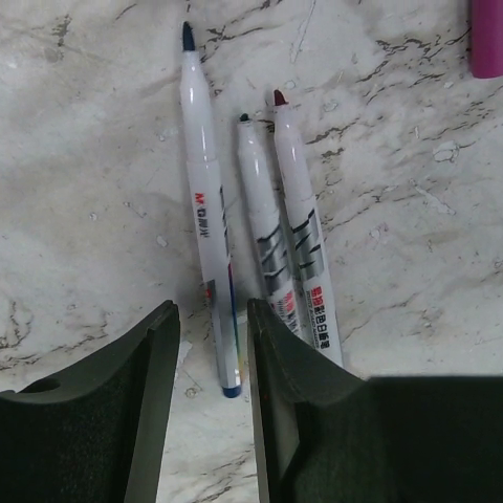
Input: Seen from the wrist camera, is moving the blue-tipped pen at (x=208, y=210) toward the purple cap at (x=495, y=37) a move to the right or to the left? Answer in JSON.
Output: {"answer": "right"}
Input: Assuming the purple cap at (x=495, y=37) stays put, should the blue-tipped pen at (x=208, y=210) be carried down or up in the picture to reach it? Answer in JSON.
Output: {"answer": "up"}
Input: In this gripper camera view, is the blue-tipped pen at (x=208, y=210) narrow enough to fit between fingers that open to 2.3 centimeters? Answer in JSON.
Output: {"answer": true}
